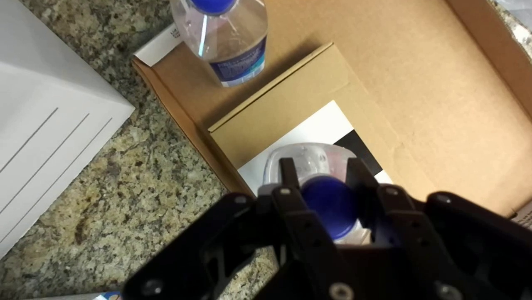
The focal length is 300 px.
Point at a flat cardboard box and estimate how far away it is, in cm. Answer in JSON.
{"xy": [286, 112], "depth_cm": 32.1}
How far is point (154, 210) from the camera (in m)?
0.351
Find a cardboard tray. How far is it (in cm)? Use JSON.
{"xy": [432, 54], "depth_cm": 35.0}
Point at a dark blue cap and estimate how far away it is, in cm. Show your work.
Pixel: (330, 206)
Endpoints: (314, 177), (352, 227)
Apparent size = sqrt((352 - 314)**2 + (227 - 177)**2) = 63 px
Real size ~ 2.9 cm
Distance = focal length * real size / apparent size = 300 * 2.9 / 63 = 13.8 cm
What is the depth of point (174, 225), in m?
0.352
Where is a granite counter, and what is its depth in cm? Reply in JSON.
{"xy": [125, 200], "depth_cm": 34.9}
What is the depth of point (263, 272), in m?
0.359
